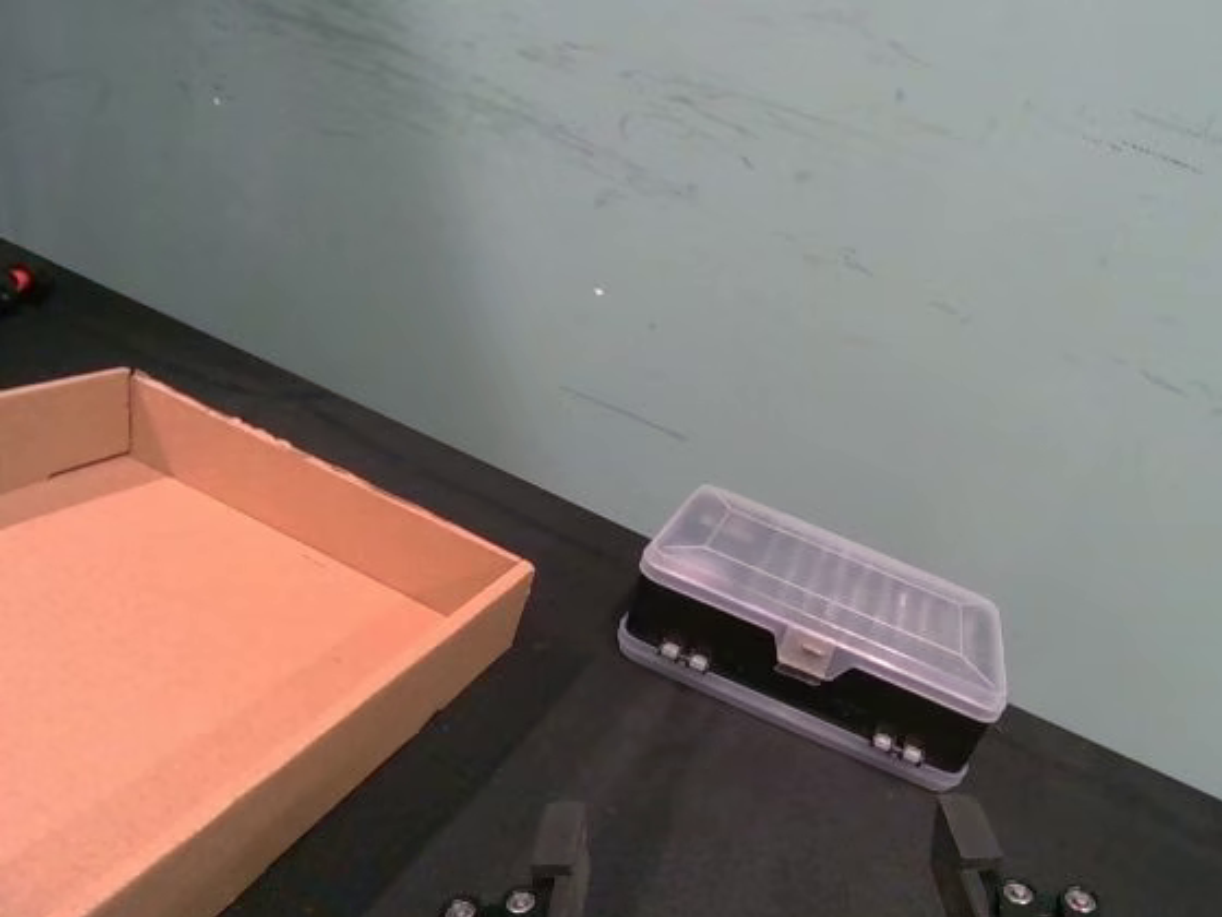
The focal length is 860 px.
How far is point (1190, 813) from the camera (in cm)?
39.0
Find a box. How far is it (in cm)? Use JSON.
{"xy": [801, 627], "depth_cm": 33.6}
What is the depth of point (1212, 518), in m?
0.600
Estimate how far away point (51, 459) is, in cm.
33.7
